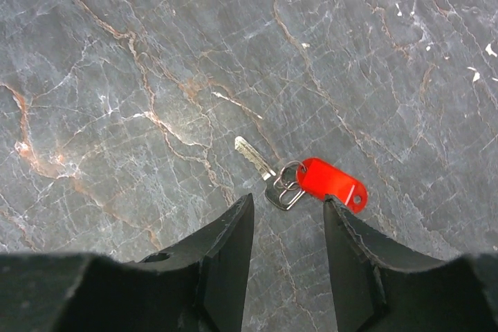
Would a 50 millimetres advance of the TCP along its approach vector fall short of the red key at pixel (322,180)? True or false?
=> False.
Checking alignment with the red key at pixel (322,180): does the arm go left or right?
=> Right for the red key at pixel (322,180).
